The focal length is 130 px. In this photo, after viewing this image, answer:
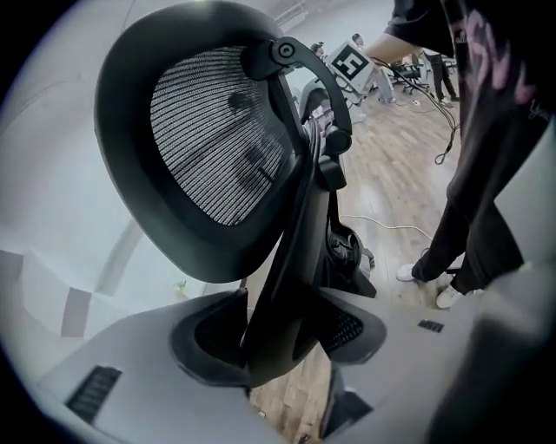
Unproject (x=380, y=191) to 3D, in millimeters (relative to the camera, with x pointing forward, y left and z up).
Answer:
(1069, -992, 298)

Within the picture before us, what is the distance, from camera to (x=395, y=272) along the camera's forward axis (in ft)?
2.28

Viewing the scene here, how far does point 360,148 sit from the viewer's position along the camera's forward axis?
1569mm

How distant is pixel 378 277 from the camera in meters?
0.76

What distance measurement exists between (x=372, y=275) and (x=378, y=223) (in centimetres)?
44.0

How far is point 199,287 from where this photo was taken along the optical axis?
43.32 inches

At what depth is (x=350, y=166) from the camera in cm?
152.5

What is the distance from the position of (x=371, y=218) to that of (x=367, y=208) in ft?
0.37

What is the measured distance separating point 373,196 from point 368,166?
500 mm

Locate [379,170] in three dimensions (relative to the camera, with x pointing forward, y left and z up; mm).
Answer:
(1189, -1111, 571)

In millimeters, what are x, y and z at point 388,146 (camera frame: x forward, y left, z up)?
(1235, -1392, 951)

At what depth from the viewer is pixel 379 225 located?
93.9cm

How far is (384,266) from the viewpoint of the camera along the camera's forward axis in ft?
2.52

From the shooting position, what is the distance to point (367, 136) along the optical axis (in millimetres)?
1596

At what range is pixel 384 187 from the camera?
1059 mm
